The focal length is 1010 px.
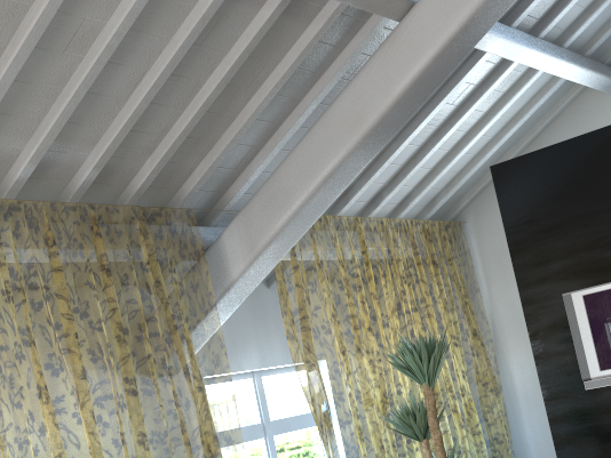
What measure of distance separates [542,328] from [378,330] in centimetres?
745

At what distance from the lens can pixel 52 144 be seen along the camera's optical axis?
5.22 metres

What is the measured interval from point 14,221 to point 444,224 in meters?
7.76

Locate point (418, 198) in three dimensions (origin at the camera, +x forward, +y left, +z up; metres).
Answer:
(8.23, -0.91, 0.24)

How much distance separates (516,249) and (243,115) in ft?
7.13

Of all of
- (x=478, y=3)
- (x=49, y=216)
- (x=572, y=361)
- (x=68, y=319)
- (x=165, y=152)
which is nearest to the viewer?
(x=478, y=3)

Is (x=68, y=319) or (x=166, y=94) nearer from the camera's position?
(x=166, y=94)

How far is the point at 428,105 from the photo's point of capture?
7176 millimetres

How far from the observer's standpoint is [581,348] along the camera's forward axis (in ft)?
21.5

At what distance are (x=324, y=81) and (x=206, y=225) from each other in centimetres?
127

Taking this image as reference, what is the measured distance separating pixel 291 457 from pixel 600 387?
101 inches

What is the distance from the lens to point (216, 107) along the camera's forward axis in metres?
5.79

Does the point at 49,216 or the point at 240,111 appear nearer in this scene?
the point at 240,111

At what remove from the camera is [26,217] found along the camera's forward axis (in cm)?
1031

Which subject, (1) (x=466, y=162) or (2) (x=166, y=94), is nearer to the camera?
(2) (x=166, y=94)

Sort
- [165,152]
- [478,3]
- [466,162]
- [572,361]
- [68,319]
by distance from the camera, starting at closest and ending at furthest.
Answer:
[478,3] → [165,152] → [572,361] → [466,162] → [68,319]

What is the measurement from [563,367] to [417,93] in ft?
7.25

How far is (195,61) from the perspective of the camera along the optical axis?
535cm

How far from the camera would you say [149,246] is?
52.1ft

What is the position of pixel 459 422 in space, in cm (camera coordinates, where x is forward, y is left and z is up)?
(1995, -305, -383)

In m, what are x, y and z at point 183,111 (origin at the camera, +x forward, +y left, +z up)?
(5.63, 0.67, 0.64)

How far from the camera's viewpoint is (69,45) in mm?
4737

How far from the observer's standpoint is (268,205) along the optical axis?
613 centimetres
